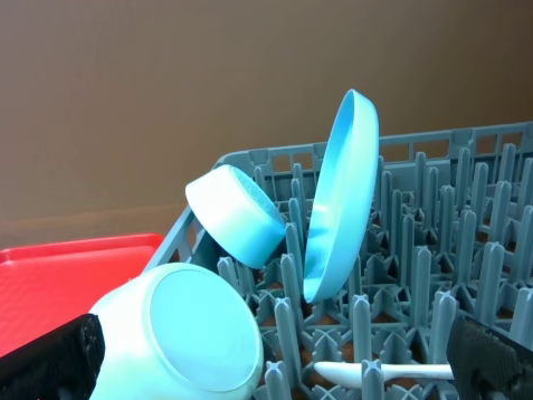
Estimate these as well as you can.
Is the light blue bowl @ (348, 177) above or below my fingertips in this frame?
above

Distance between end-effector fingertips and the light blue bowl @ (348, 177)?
154 millimeters

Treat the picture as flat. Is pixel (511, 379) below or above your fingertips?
below

